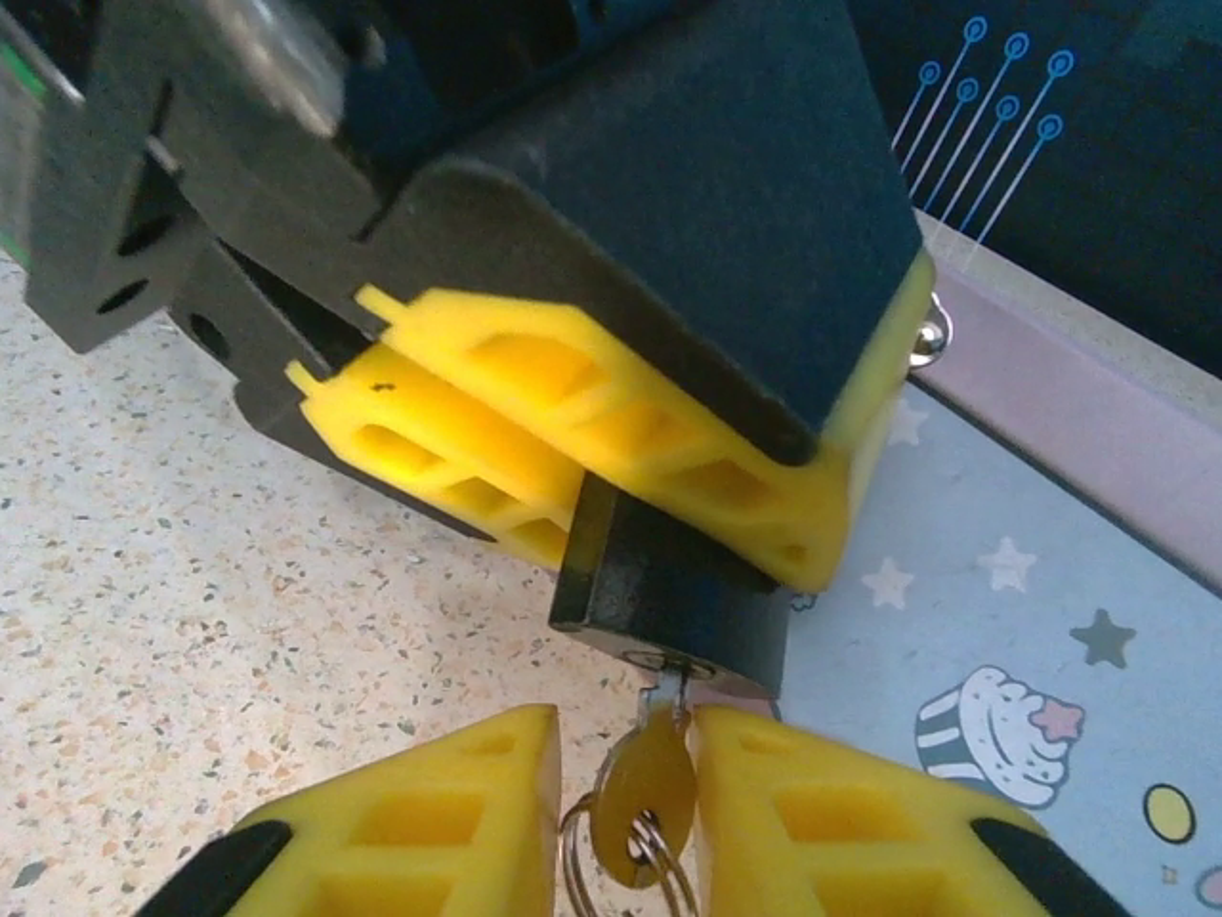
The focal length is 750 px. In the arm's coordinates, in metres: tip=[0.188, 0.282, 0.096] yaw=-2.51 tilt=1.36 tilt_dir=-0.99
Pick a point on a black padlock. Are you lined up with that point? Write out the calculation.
Black padlock: at (669, 583)
Where the gripper would land if it went straight down: (624, 744)
Error right in the picture: about -0.002 m
Error up in the picture: about 0.006 m
Picture right, in the arm's axes = (cos(yaw), sin(yaw)) = (cos(-2.51), sin(-2.51)) = (-0.807, -0.590)
Picture up, in the arm's axes = (-sin(yaw), cos(yaw)) = (0.590, -0.807)
Move = error right * picture right + error up * picture up = -0.002 * (-0.807, -0.590) + 0.006 * (0.590, -0.807) = (0.005, -0.004) m
Target = tip + move = (0.188, 0.282) + (0.005, -0.004) = (0.193, 0.278) m
Distance to move = sqrt(0.005^2 + (-0.004)^2) = 0.006 m
Lined up (within 0.02 m)? 0.006 < 0.02, so yes
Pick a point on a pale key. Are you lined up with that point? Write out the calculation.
Pale key: at (640, 803)
Where the gripper would land if it went straight down: (624, 744)
Error right in the picture: about 0.001 m
Error up in the picture: about -0.008 m
Picture right, in the arm's axes = (cos(yaw), sin(yaw)) = (cos(-2.51), sin(-2.51)) = (-0.807, -0.590)
Picture up, in the arm's axes = (-sin(yaw), cos(yaw)) = (0.590, -0.807)
Move = error right * picture right + error up * picture up = 0.001 * (-0.807, -0.590) + (-0.008) * (0.590, -0.807) = (-0.006, 0.006) m
Target = tip + move = (0.188, 0.282) + (-0.006, 0.006) = (0.182, 0.288) m
Distance to move = sqrt((-0.006)^2 + 0.006^2) = 0.008 m
Lined up (within 0.02 m)? 0.008 < 0.02, so yes
